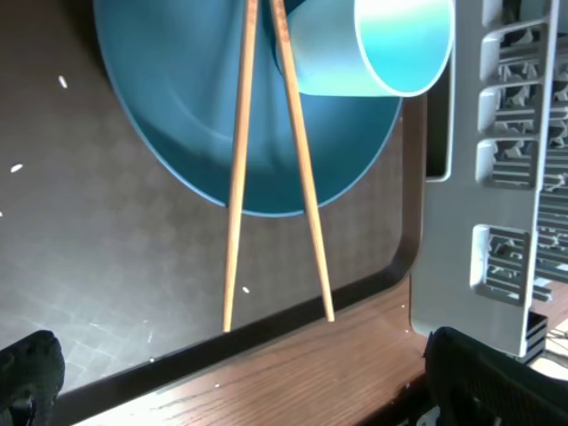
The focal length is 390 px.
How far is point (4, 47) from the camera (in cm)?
18.3
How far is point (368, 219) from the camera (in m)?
0.335
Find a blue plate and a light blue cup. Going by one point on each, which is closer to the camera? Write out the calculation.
Blue plate: pixel (168, 39), depth ~ 22.1 cm
Light blue cup: pixel (373, 45), depth ~ 24.8 cm
Depths: 22.1 < 24.8
Closer: blue plate
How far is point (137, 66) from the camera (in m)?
0.208
